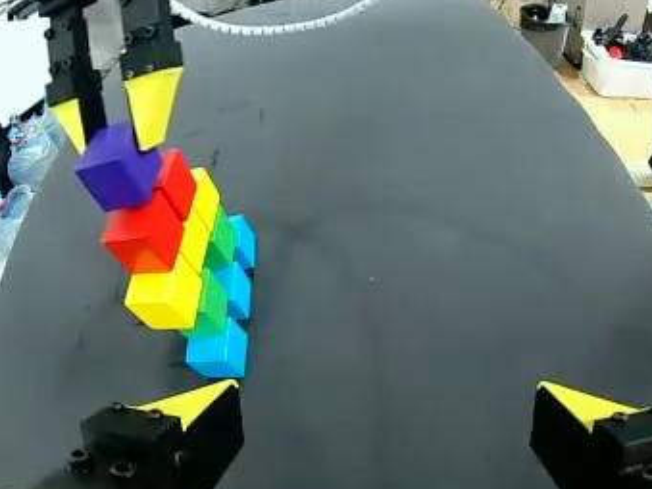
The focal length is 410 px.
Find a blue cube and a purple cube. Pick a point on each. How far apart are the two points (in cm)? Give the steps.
Blue cube: at (233, 278), depth ≈ 25.6 cm
Purple cube: at (118, 174), depth ≈ 15.4 cm
Gap across the image ≈ 5.9 cm
Depth gap = 25.6 - 15.4 = 10.2 cm
Distance = √(gap across the image² + depth gap²) = √(5.9² + 10.2²) = 11.8 cm
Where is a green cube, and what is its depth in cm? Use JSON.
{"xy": [210, 316], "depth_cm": 21.6}
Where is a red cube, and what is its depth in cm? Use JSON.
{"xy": [143, 235], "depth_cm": 16.8}
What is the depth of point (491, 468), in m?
0.196
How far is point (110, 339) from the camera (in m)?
0.263
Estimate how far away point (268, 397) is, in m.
0.233
